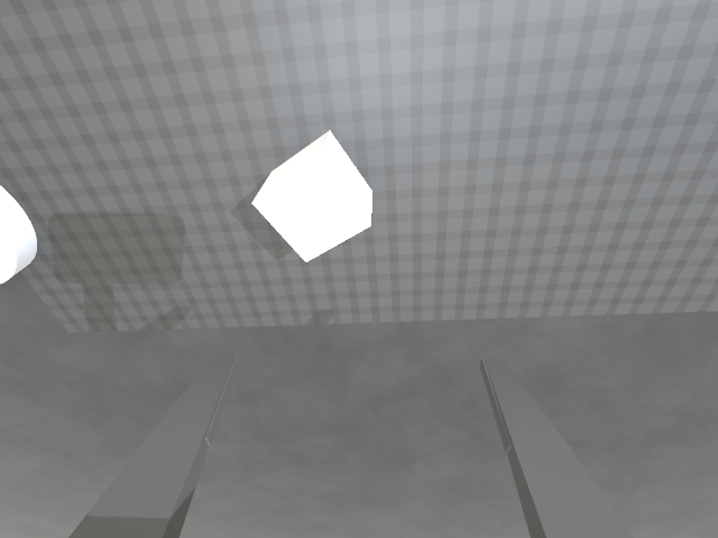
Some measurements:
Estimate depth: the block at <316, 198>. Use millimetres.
about 170 mm
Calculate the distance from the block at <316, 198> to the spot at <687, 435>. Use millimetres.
about 410 mm
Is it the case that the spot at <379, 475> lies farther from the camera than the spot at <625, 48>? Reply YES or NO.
YES
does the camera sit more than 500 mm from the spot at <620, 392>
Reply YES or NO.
NO
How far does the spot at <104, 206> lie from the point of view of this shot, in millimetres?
about 224 mm
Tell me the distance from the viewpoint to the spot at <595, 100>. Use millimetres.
about 176 mm
